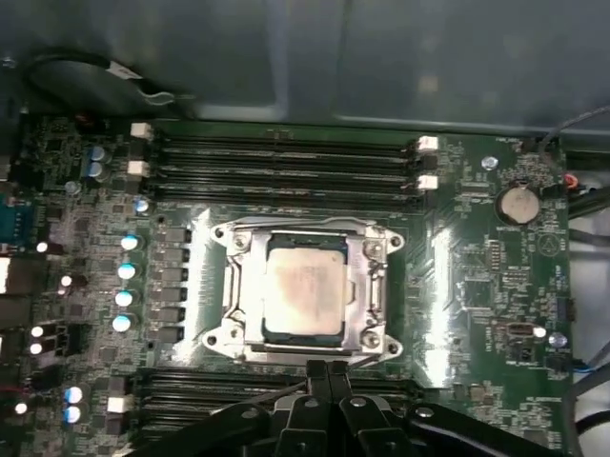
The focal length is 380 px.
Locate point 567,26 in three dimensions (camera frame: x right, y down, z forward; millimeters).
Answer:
(87, -68, 123)

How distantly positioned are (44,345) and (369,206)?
17.9 cm

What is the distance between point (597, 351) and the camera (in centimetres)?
21.1

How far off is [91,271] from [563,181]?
250 millimetres

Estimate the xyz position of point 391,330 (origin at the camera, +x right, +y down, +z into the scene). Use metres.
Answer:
(0.046, 0.051, 0.197)

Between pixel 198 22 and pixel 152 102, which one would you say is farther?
pixel 152 102

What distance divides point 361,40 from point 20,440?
24.5cm

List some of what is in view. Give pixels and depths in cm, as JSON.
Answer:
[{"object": "motherboard", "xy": [477, 287], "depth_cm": 20.1}, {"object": "cpu cover", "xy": [371, 287], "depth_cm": 19.4}]

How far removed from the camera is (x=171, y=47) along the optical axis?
0.15 m

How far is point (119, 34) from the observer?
14.5 centimetres

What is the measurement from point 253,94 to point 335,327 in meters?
0.12

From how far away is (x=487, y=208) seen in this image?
8.09 inches

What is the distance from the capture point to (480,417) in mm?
193

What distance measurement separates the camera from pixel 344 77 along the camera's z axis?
0.16m

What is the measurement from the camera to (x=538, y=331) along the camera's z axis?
0.645ft

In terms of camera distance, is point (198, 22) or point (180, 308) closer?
point (198, 22)

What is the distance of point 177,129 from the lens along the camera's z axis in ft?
0.68
